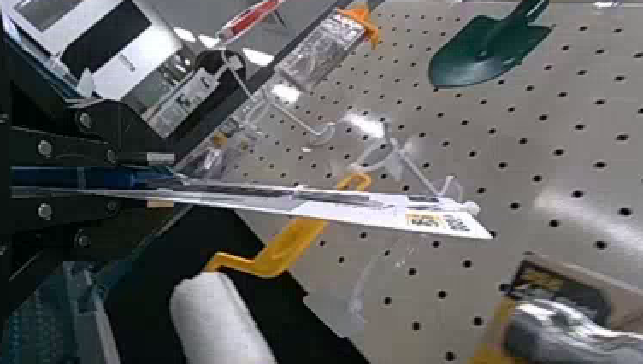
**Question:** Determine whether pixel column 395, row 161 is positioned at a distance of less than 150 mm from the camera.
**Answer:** No

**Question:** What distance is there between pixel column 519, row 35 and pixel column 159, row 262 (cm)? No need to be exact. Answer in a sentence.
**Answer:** Going straight from pixel column 519, row 35 to pixel column 159, row 262 covers 49 cm.

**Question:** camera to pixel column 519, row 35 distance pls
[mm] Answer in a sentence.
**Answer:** From where the picture was taken, pixel column 519, row 35 is about 270 mm away.

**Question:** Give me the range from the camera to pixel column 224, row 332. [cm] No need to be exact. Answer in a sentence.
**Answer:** Relative to the camera, pixel column 224, row 332 sits at a depth of 21 cm.

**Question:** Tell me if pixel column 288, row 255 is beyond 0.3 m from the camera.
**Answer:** No

